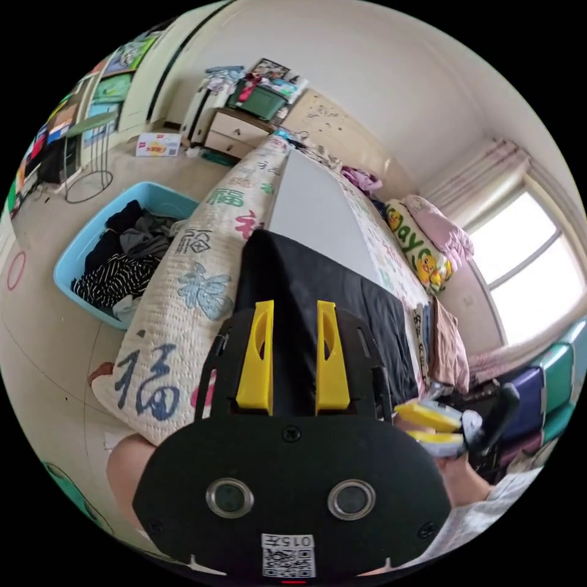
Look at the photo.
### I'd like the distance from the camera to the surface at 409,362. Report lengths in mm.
Somewhere near 506 millimeters.

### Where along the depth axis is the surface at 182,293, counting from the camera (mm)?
214 millimeters from the camera.

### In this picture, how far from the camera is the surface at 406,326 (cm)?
It's about 63.7 centimeters away.

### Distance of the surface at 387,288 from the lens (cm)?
The surface at 387,288 sits about 68.4 centimeters away.

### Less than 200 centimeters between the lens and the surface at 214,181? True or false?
true

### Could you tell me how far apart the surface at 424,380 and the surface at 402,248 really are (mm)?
They're about 1256 millimeters apart.

